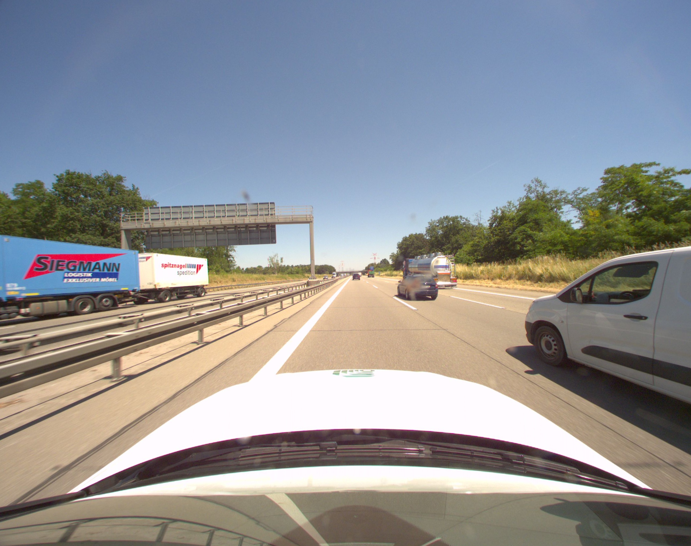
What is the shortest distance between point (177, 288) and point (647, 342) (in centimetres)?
2745

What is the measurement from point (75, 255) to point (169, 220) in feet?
44.9

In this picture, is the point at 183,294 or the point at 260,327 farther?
the point at 183,294

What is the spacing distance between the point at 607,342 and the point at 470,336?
290 cm

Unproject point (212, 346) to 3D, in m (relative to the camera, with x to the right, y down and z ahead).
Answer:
(-2.96, 1.59, 5.53)

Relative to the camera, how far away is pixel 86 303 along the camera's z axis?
15.0 m

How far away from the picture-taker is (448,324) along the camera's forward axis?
772cm

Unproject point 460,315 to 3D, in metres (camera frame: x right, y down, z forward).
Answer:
(3.86, 1.54, 9.12)

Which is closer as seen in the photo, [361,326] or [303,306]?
[361,326]

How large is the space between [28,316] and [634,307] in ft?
68.2

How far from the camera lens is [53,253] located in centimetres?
1349

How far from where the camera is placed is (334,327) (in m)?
7.44

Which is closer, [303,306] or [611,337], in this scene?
[611,337]

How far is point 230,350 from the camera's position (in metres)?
5.24

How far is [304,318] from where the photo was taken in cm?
891

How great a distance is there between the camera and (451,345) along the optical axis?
541 centimetres

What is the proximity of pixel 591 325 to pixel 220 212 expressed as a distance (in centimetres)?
2947

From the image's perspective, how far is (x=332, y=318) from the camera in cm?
898

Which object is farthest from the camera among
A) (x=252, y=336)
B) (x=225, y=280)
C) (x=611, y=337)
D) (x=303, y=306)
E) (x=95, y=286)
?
(x=225, y=280)

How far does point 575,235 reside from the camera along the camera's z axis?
29.6 meters

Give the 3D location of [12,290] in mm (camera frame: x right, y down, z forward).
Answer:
(-15341, 859, 11756)

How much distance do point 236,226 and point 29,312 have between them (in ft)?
57.0

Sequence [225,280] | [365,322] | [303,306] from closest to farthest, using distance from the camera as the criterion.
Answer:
[365,322] → [303,306] → [225,280]
